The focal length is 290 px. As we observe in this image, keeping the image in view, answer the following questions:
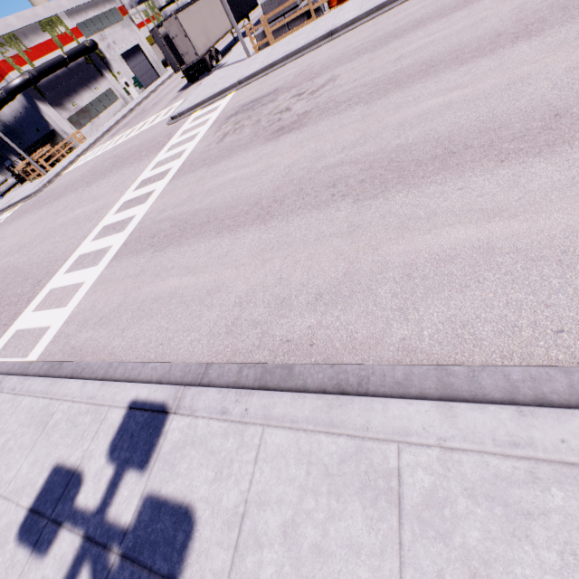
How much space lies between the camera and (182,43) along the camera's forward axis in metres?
21.1

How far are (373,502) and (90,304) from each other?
23.8 ft

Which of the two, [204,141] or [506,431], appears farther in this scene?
[204,141]

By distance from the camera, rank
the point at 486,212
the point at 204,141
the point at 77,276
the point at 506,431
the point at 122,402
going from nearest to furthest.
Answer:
the point at 506,431
the point at 486,212
the point at 122,402
the point at 77,276
the point at 204,141

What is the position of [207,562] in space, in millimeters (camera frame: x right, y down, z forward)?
(-662, 2206, 2342)

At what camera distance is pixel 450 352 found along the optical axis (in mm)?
2762

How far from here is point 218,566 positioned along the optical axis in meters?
2.29

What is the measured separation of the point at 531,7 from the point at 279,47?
1262 centimetres

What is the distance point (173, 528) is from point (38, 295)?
30.5 ft

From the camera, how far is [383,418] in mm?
2400

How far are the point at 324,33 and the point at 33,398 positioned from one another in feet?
52.6

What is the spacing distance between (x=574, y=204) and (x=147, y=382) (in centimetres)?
576

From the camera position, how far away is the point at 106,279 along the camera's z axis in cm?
736

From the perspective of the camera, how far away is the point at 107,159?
1931cm

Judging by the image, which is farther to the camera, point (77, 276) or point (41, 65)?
point (41, 65)

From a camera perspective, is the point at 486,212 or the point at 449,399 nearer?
the point at 449,399

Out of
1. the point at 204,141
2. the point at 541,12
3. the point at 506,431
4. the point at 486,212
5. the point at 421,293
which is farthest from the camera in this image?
the point at 204,141

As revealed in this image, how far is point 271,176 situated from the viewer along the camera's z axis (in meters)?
6.79

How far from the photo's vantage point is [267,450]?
8.79ft

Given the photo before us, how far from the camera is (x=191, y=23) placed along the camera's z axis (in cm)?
2109

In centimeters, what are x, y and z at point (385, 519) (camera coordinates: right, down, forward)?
(67, 161, 203)

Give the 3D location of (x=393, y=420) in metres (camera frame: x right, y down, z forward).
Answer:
(0.84, 1.07, 2.36)

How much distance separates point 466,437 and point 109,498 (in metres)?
3.56
